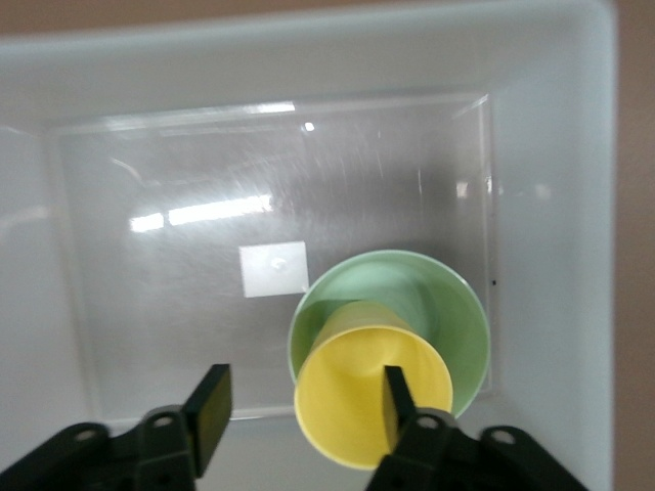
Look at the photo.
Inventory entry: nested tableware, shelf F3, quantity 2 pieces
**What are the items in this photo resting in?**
They are inside a whitish, translucent plastic bin with a shiny, scratched bottom.

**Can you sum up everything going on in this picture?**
A black two-fingered gripper reaches down into a pale plastic bin. A yellow cup sits partly inside a wider light green bowl, with one finger extending over the yellow cup's opening. A small white square is on the bin's bottom, and bright light reflects off the surface.

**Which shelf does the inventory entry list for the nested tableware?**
The entry lists shelf F3.

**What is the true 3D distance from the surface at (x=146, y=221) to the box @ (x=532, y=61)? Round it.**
Approx. 25 centimetres

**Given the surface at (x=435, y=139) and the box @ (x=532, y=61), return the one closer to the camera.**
The box @ (x=532, y=61)

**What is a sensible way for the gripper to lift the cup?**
Pinch its rim gently and lift straight up.

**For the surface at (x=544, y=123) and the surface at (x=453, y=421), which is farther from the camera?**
The surface at (x=544, y=123)

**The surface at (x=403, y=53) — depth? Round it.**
Approx. 20 centimetres

